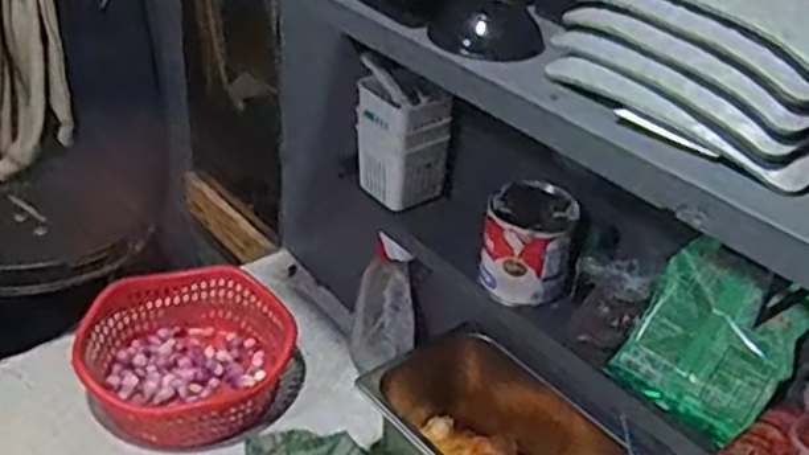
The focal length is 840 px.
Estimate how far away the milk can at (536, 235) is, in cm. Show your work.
Endpoints: (529, 179), (529, 305)
Physical span ≈ 10.8 cm
Span in pixels = 305 - 179 = 126 px
Depth = focal length * physical span / span in pixels = 840 * 10.8 / 126 = 72.0 cm
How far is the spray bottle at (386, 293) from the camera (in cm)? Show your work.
Endpoints: (383, 233), (361, 374)
Physical span ≈ 16.4 cm
Span in pixels = sqrt((383 - 361)^2 + (374 - 233)^2) = 143 px
Depth = focal length * physical span / span in pixels = 840 * 16.4 / 143 = 96.3 cm
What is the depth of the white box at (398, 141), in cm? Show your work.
Endpoints: (402, 68), (397, 211)
Physical span ≈ 13.8 cm
Span in pixels = sqrt((402 - 397)^2 + (211 - 68)^2) = 143 px
Depth = focal length * physical span / span in pixels = 840 * 13.8 / 143 = 81.1 cm
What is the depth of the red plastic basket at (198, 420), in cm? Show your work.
Endpoints: (69, 353), (294, 352)
Physical span ≈ 25.4 cm
Span in pixels = sqrt((294 - 69)^2 + (353 - 352)^2) = 225 px
Depth = focal length * physical span / span in pixels = 840 * 25.4 / 225 = 94.8 cm
